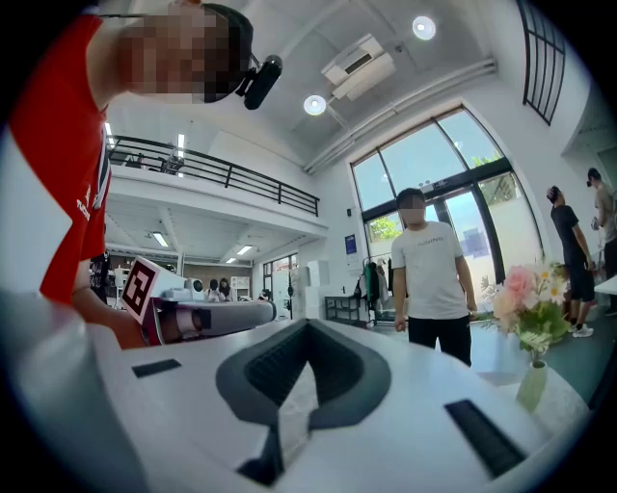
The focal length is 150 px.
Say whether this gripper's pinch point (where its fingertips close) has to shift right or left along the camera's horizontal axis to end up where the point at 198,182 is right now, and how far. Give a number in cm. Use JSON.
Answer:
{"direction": "left", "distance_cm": 208.2}

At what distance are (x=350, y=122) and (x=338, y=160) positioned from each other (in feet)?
4.034

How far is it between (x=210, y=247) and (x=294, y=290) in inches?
141.20

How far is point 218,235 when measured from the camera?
12.863 feet

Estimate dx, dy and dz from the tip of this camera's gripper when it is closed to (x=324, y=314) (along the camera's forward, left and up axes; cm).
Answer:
(339.3, -35.9, -168.1)

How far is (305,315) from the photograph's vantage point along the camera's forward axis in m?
3.881

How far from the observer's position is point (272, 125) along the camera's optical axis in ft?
12.189

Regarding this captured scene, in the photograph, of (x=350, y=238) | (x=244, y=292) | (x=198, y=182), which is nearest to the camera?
(x=198, y=182)

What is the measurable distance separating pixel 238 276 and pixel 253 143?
588.4cm

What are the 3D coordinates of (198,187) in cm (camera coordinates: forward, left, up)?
(215.5, 204.7, 108.1)

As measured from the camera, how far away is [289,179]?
3992mm

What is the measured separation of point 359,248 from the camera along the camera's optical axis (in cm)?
322.5

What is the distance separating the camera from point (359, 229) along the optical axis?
10.786ft

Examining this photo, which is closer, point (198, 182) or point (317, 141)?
point (198, 182)

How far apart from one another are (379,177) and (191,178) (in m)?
4.386

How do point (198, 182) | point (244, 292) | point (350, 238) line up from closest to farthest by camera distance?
point (198, 182), point (350, 238), point (244, 292)

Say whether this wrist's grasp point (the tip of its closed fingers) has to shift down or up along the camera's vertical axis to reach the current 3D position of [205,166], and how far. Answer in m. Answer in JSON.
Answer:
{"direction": "up", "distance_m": 1.834}

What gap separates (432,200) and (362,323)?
2.962 metres

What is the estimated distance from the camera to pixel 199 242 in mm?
4214

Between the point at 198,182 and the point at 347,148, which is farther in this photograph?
the point at 347,148

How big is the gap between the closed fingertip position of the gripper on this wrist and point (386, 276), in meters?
3.167

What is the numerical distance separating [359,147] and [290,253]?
409.8cm

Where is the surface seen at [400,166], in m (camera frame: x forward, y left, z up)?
(2.938, -2.183, 1.957)

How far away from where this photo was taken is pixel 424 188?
7.813ft

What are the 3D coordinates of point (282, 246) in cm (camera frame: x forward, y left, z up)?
(557.6, 107.2, 1.9)

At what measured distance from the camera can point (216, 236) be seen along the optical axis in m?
3.946

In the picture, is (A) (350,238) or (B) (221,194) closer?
(B) (221,194)
